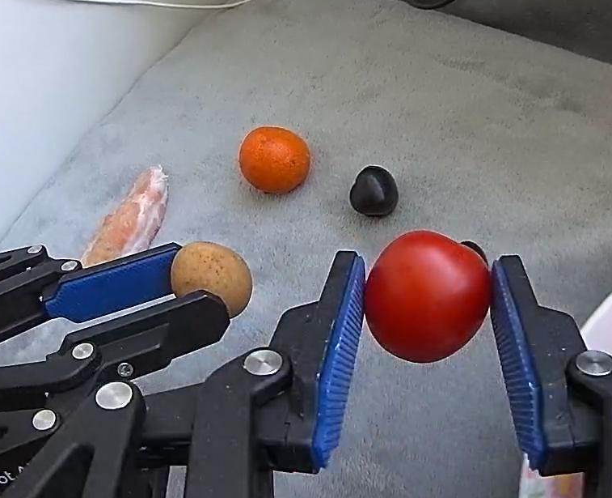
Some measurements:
The spot at (196, 338) sits 156 mm from the camera.
Between the spot at (403, 433) and the spot at (563, 368), the greater distance from the camera belongs to the spot at (403, 433).
The spot at (255, 121) has a depth from the camera of 297 mm.
For the spot at (522, 212) versus the spot at (405, 491), the deeper object is the spot at (522, 212).
The photo places the spot at (610, 274) at a depth of 171 mm.
